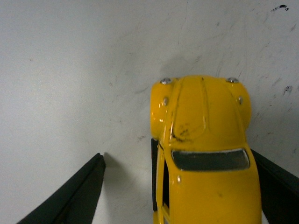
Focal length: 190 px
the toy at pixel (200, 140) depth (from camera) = 2.9 in
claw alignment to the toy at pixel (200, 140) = Right 0.5 in, up 1.0 in
